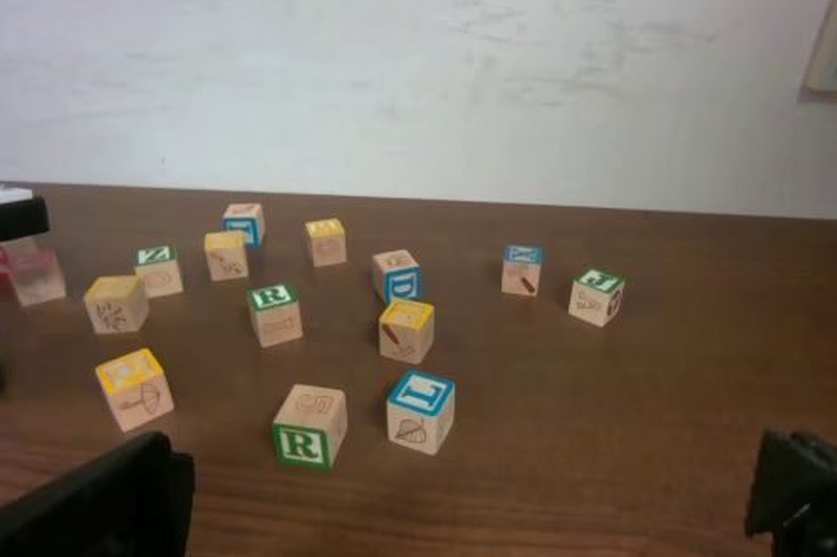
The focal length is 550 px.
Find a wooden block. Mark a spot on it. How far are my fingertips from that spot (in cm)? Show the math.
Where the fingertips would meet: at (441, 466), depth: about 9.5 cm
Wooden block: at (133, 380), depth: about 31.1 cm
Ahead = object depth - fingertip depth = 31.1 - 9.5 = 21.6 cm
Right of the fingertips: about -17.8 cm
Down from the fingertips: about 3.0 cm
Total distance = sqrt(ahead^2 + right^2 + down^2) = sqrt(21.6^2 + (-17.8)^2 + 3.0^2) = 28.1 cm
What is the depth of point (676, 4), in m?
0.514
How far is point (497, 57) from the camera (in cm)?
54.9
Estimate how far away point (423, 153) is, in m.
0.605
